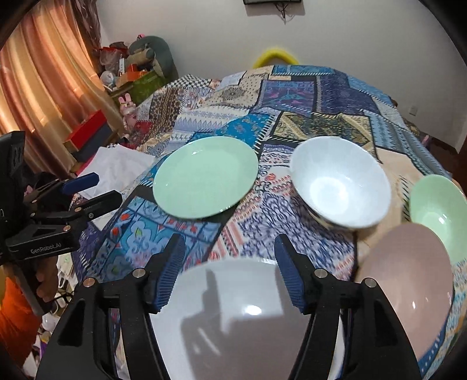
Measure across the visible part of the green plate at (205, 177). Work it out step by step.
Actual size: about 18.4 cm
Opposite edges: (153, 194), (257, 160)
Apparent size = sqrt((257 - 153)^2 + (194 - 160)^2) = 109 px
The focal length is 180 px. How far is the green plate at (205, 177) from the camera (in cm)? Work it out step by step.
Depth = focal length * actual size / apparent size = 180 * 18.4 / 109 = 30.4 cm
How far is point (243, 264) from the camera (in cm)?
16.9
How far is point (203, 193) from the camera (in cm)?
28.4
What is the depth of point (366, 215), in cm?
16.4
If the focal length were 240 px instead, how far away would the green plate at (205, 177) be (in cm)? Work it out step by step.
Depth = focal length * actual size / apparent size = 240 * 18.4 / 109 = 40.5 cm
